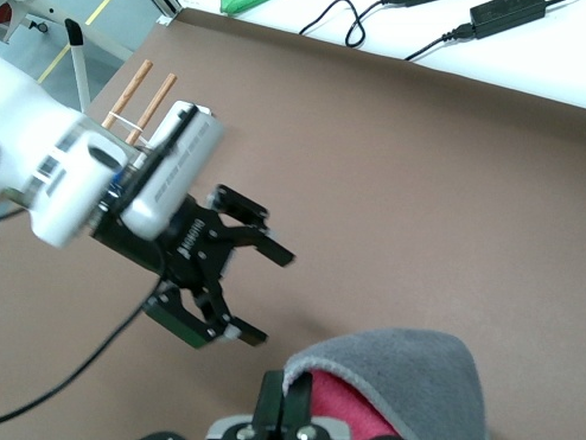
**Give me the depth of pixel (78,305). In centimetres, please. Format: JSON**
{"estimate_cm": 87.9}

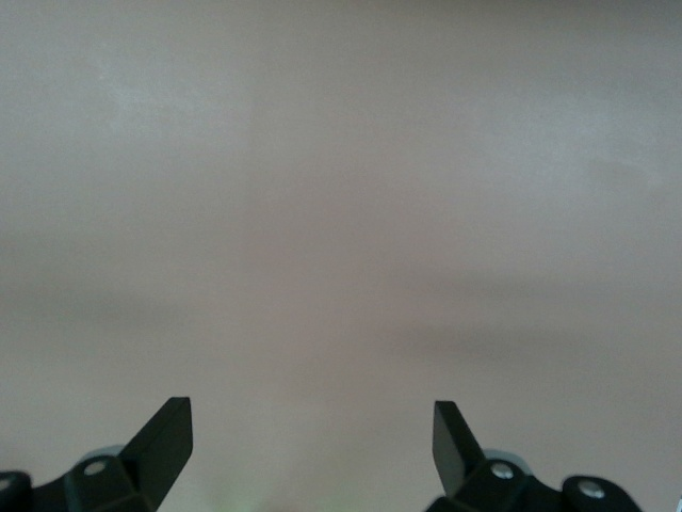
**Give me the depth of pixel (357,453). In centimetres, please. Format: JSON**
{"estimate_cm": 64.0}

